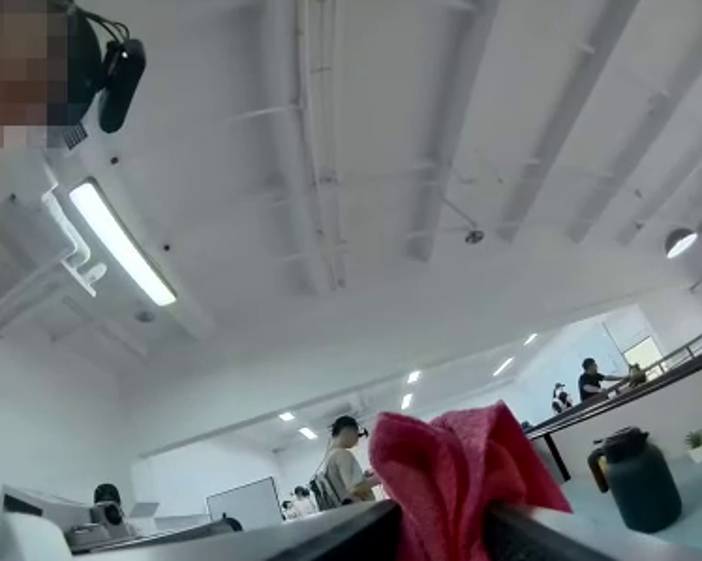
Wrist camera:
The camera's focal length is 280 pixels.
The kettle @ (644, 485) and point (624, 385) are 13.9 ft apart.
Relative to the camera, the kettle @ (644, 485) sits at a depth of 0.8 ft.
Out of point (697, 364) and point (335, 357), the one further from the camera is point (335, 357).
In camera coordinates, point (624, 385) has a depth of 8.7 ft.
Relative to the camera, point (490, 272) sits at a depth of 12.2 ft.
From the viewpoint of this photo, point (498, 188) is 10.8 ft away.
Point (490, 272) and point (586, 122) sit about 7.6 ft from each other.
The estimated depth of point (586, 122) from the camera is 8.5 ft.
